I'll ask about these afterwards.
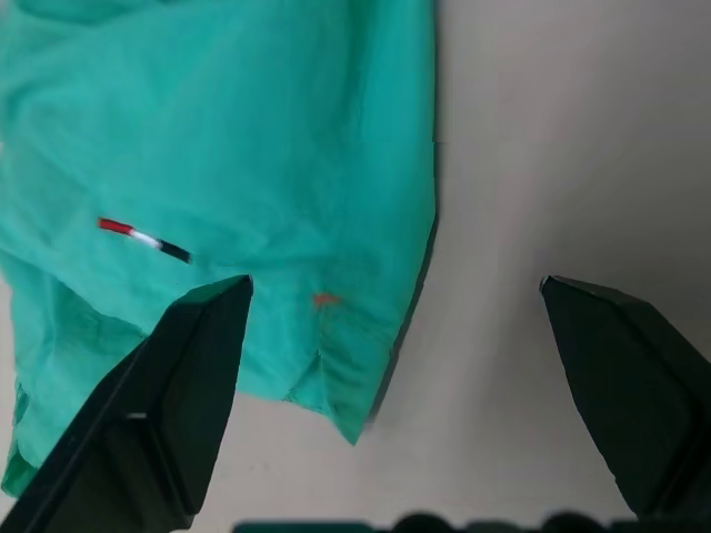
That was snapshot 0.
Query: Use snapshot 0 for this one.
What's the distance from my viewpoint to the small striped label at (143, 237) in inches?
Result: 6 inches.
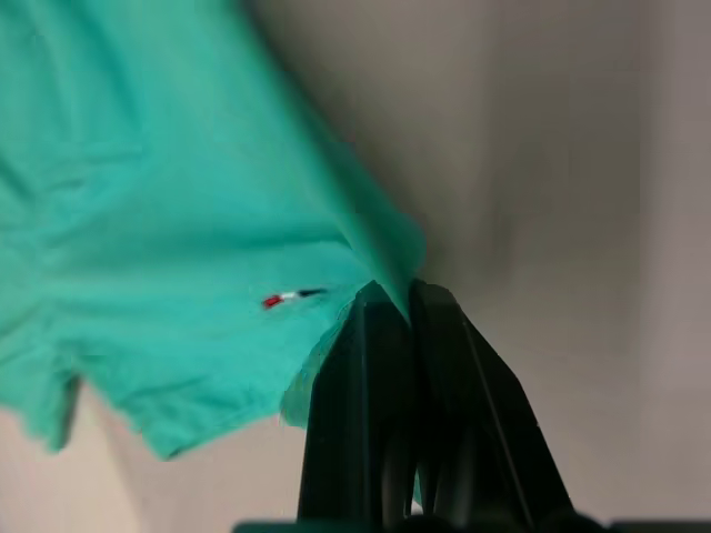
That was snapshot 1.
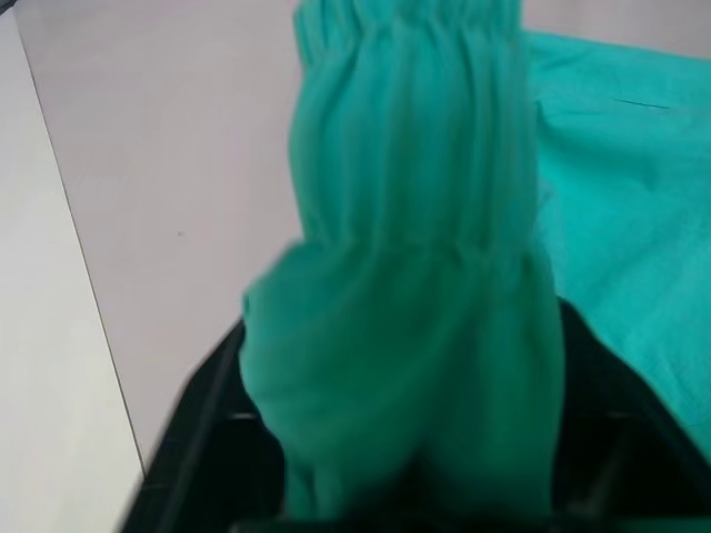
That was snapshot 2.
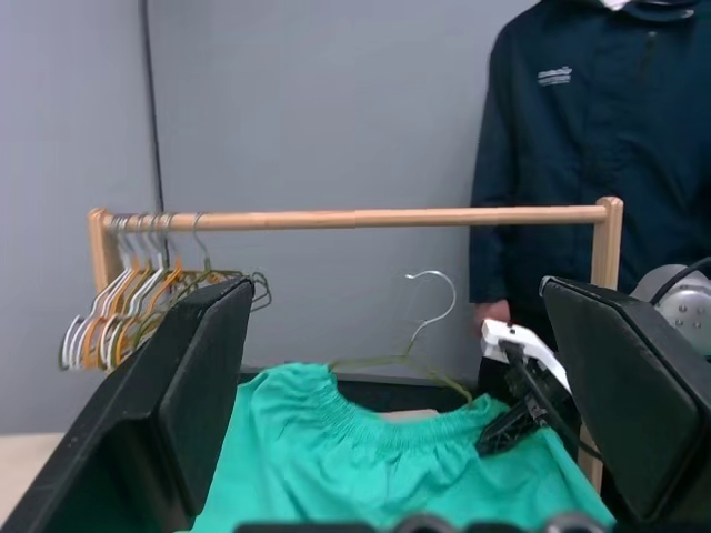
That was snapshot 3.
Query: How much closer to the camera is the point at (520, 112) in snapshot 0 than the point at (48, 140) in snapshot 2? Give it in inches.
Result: 10 inches.
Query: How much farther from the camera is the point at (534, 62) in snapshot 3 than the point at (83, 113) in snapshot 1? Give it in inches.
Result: 24 inches.
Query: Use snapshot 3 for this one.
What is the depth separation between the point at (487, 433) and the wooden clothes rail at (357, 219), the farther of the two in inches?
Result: 10 inches.
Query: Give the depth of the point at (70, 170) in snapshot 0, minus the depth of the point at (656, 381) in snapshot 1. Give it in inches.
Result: 2 inches.
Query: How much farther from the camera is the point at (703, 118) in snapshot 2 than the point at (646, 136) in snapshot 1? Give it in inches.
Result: 3 inches.
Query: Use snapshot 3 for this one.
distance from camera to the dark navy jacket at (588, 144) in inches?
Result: 29 inches.
